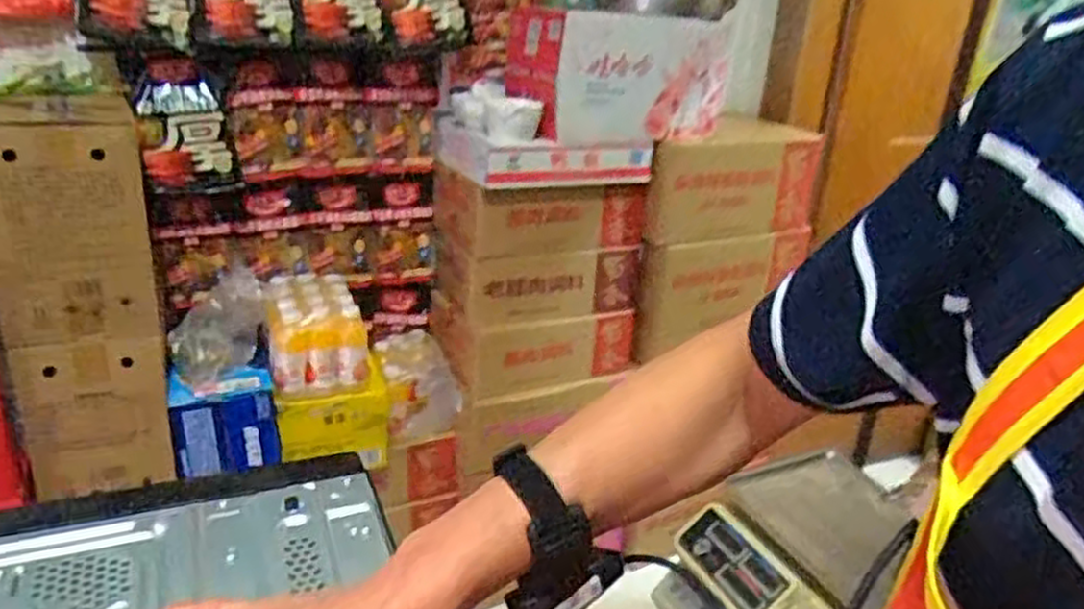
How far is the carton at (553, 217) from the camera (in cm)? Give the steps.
Edges: (433, 209), (643, 229)
Physical span ≈ 44.4 cm
Span in the image = sqrt((643 - 433)^2 + (229 - 209)^2) = 211 px
Focal length ≈ 760 px
Distance from the camera = focal length * physical span / span in the image = 760 * 44.4 / 211 = 159.9 cm
